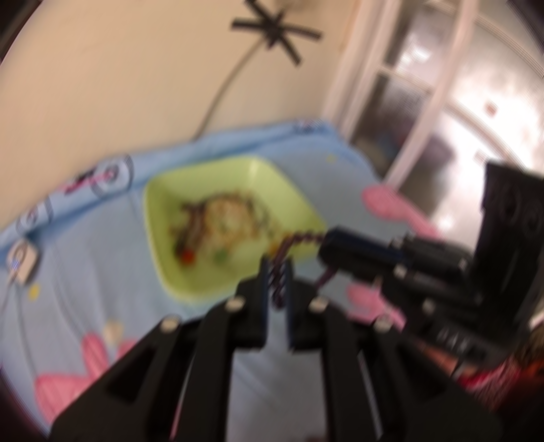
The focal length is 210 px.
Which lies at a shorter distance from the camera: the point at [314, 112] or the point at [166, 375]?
the point at [166, 375]
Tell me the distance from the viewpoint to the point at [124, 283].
around 17.7 centimeters
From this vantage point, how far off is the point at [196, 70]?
around 24.8 centimeters
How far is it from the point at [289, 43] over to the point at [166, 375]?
around 47.0 centimeters
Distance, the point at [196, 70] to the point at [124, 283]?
around 30.6 centimeters
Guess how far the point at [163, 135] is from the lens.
around 28.6 centimeters
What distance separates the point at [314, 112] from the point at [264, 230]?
around 40.2 centimeters
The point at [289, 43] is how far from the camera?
around 30.5 centimeters
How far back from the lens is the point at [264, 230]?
around 26.6 centimeters
